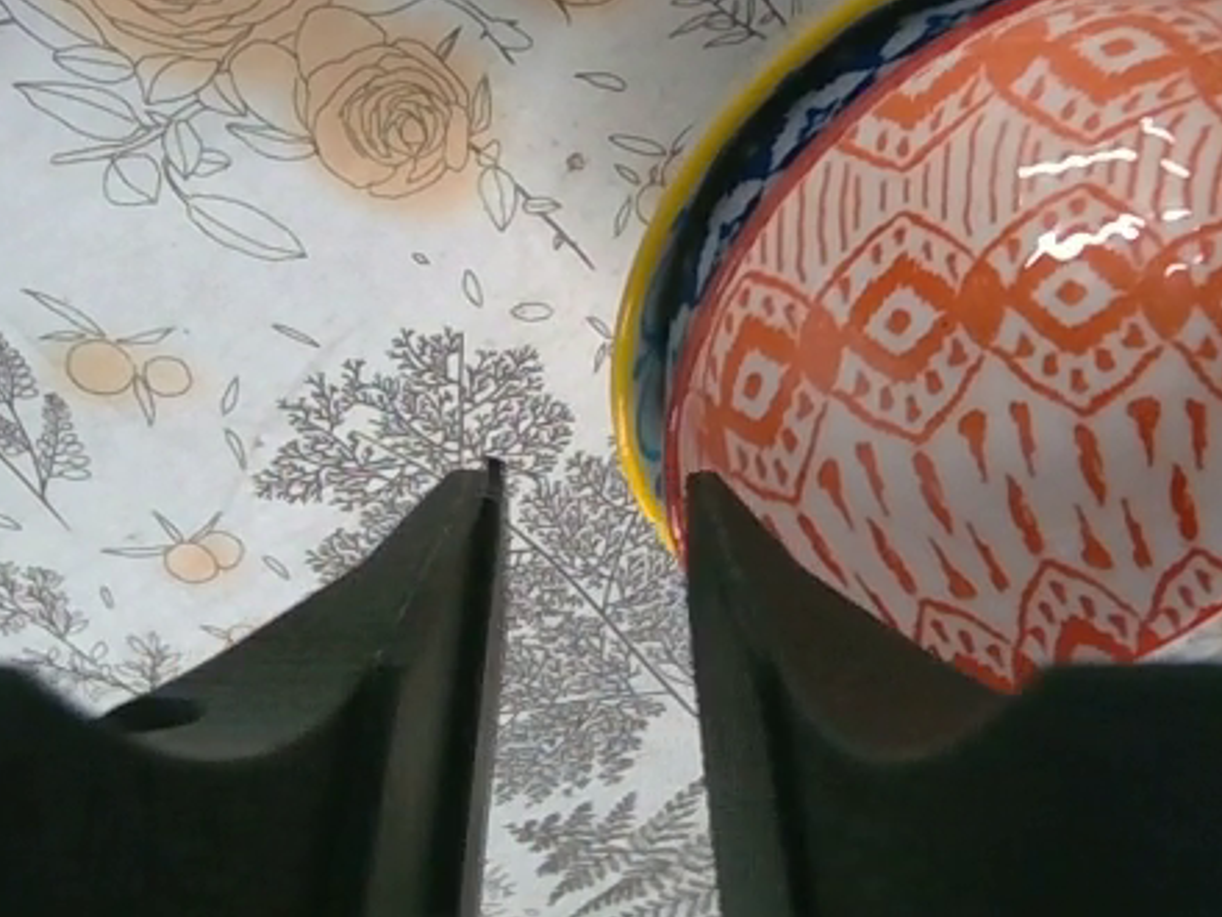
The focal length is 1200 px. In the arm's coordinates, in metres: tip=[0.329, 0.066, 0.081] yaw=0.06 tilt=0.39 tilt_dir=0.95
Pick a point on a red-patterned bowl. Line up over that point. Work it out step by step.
Red-patterned bowl: at (1090, 290)
Where the gripper would land: (491, 224)
Offset right in the picture ≈ 0.091 m
Offset up in the picture ≈ -0.003 m
Picture right, in the arm's axes = (cos(yaw), sin(yaw)) = (cos(0.06), sin(0.06)) = (0.998, 0.060)
Picture up, in the arm's axes = (-sin(yaw), cos(yaw)) = (-0.060, 0.998)
Move = offset right · picture right + offset up · picture up = 0.091 · (0.998, 0.060) + (-0.003) · (-0.060, 0.998) = (0.091, 0.002) m
New position = tip + move = (0.329, 0.066) + (0.091, 0.002) = (0.420, 0.068) m
Distance to move = √(0.091² + 0.002²) = 0.091 m
Lined up to begin with (within 0.02 m)? 0.091 ≥ 0.02, so no
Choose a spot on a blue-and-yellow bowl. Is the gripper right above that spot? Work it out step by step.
Blue-and-yellow bowl: at (729, 193)
Where the gripper would land: (491, 224)
Offset right in the picture ≈ 0.019 m
Offset up in the picture ≈ 0.033 m
Picture right, in the arm's axes = (cos(yaw), sin(yaw)) = (cos(0.06), sin(0.06)) = (0.998, 0.060)
Picture up, in the arm's axes = (-sin(yaw), cos(yaw)) = (-0.060, 0.998)
Move = offset right · picture right + offset up · picture up = 0.019 · (0.998, 0.060) + 0.033 · (-0.060, 0.998) = (0.017, 0.034) m
New position = tip + move = (0.329, 0.066) + (0.017, 0.034) = (0.346, 0.100) m
Distance to move = √(0.017² + 0.034²) = 0.038 m
Lined up (within 0.02 m)? 0.038 ≥ 0.02, so no
